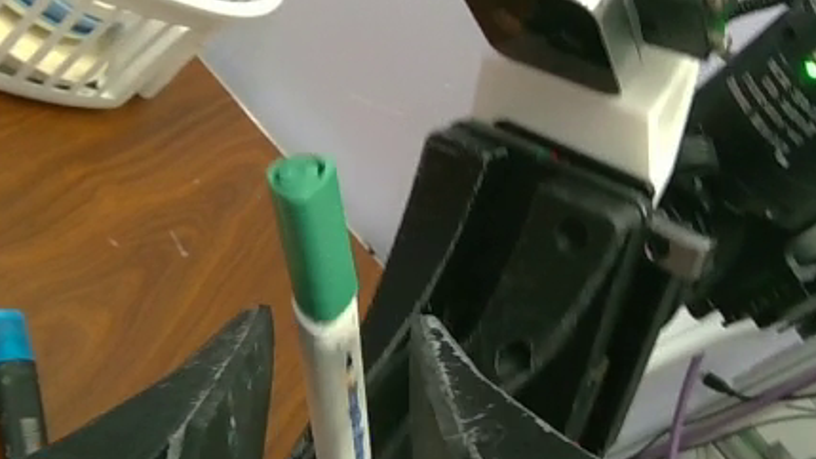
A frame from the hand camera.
[request] Looking across the image horizontally, which side of the blue cap at (6, 332) are the gripper fingers on?
[reply] Right
[request] Someone wants to drag the blue cap at (6, 332) to the pen at (305, 193). Do they drag it right or left in the picture?
[reply] Right
[request] If the blue cap at (6, 332) were picked up and set down at the green cap at (314, 235), which way would it have moved across the image: left or right?
[reply] Right
[request] Which vertical direction in the frame gets the green cap at (314, 235) over to the blue cap at (6, 332)?
[reply] Down
[request] Assuming the blue cap at (6, 332) stays put, should the pen at (305, 193) be carried down or up in the picture to reach it?
[reply] Down
[request] camera-relative depth of the green cap at (314, 235) versus the blue cap at (6, 332): farther or closer?
[reply] Closer
[request] would the blue cap at (6, 332) travel farther from the camera or closer to it on its way to the pen at (305, 193)?
[reply] Closer
